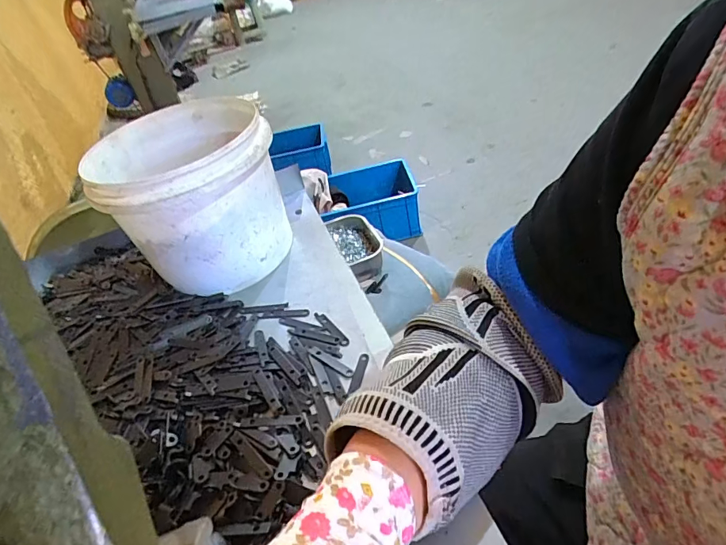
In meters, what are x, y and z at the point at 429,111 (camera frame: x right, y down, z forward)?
(0.361, -0.879, 2.413)

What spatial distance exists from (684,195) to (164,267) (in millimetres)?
446

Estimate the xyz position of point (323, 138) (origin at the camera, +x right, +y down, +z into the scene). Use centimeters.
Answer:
(-20.5, -70.1, 231.1)

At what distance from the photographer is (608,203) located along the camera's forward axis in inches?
9.40

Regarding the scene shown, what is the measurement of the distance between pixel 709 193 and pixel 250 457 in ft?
1.035

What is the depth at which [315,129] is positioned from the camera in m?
2.317

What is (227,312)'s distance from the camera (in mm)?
463

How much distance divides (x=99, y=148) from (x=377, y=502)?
46.2cm

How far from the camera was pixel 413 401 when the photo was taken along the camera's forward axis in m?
0.249

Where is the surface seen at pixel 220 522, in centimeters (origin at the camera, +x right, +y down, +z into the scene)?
(-9.4, 16.5, 29.2)

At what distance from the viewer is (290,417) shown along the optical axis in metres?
0.350

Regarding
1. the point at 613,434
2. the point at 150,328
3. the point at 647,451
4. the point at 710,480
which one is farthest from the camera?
the point at 150,328

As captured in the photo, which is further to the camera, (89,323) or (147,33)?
(147,33)

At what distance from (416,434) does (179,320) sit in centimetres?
30.6

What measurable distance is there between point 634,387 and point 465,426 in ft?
0.309

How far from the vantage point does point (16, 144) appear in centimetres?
221.3

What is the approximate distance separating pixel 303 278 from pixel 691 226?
374mm

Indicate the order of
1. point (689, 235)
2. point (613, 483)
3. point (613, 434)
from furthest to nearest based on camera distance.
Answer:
point (613, 483)
point (613, 434)
point (689, 235)

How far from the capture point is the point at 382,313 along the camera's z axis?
78.6 cm

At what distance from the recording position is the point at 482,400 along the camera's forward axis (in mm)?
269

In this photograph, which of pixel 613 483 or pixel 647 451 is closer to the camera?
pixel 647 451

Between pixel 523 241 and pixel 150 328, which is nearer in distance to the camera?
pixel 523 241

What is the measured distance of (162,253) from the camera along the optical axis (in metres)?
0.449
